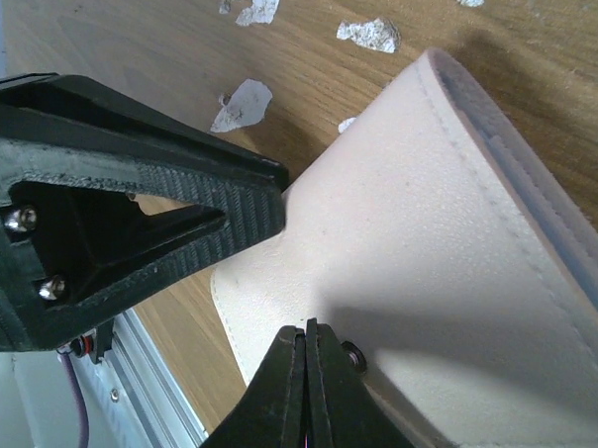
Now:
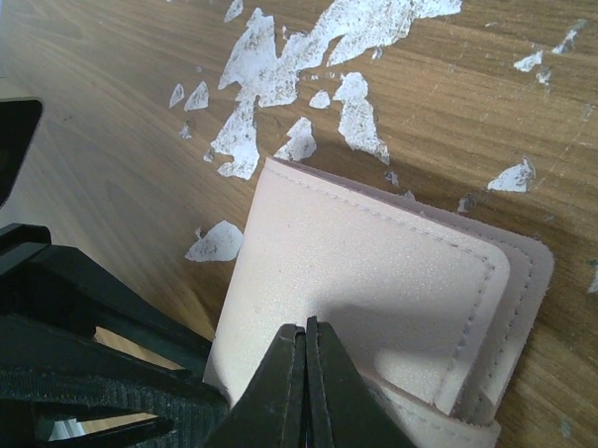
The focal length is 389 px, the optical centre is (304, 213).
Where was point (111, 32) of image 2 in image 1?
out of view
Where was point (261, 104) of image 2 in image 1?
out of view
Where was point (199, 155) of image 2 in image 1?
[214, 9]
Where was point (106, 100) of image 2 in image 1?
out of view
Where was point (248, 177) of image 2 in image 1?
[269, 20]
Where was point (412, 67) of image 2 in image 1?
out of view
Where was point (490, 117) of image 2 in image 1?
out of view
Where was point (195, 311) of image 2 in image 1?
hidden
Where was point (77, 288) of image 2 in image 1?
moved
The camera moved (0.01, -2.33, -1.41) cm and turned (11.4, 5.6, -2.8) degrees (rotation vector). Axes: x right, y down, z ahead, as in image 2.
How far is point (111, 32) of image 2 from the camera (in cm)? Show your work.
In image 1: out of view, so can't triangulate
Depth by eye ~ 22.5 cm
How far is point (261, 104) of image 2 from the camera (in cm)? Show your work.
In image 1: out of view, so can't triangulate
Depth by eye ~ 14.0 cm
